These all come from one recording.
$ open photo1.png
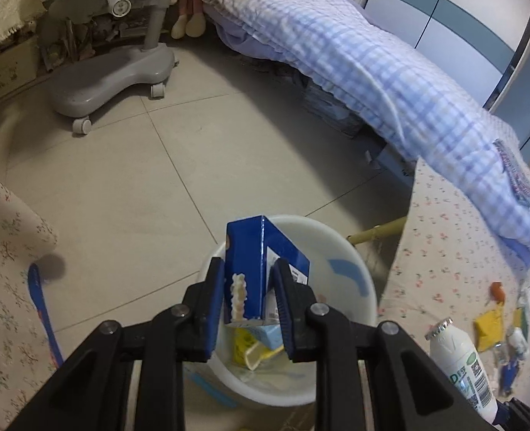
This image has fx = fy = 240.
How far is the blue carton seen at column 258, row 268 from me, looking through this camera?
11.1 centimeters
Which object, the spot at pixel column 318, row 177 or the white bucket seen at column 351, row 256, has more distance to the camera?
the spot at pixel column 318, row 177
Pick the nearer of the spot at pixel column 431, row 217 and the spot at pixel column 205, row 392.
the spot at pixel column 431, row 217
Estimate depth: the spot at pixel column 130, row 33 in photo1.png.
85.9 centimeters
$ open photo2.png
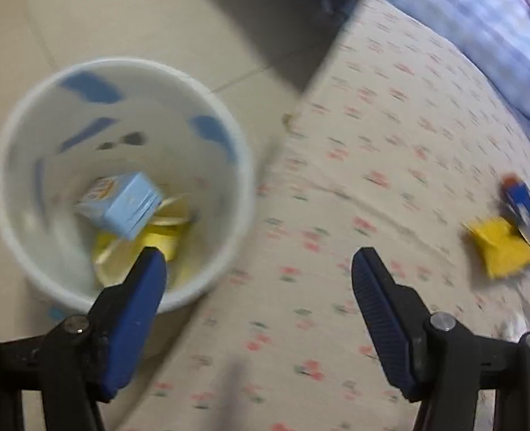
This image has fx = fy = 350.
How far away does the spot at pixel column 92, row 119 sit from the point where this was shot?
28.2 centimeters
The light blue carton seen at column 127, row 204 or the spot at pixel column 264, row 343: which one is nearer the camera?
the spot at pixel column 264, row 343
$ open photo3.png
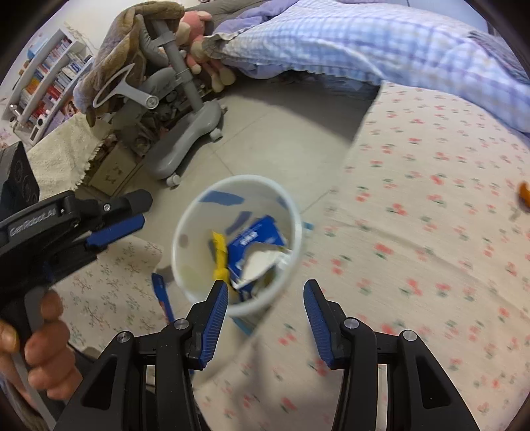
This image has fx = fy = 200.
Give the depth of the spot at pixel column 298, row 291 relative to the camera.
18.1 centimeters
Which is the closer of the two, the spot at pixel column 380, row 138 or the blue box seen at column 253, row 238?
the spot at pixel column 380, row 138
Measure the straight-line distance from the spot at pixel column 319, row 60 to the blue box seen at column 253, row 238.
58.0 centimeters
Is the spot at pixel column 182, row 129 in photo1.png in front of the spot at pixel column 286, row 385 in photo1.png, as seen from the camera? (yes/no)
no
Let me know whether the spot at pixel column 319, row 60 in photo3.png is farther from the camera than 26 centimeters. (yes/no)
yes
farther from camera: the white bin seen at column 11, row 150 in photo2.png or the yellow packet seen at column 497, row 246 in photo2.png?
the yellow packet
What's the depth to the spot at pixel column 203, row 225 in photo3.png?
31.3 centimeters
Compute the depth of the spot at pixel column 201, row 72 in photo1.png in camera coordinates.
92.3 centimeters
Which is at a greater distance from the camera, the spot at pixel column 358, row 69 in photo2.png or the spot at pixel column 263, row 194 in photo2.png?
the spot at pixel column 358, row 69 in photo2.png
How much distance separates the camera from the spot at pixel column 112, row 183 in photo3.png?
124.9 centimeters
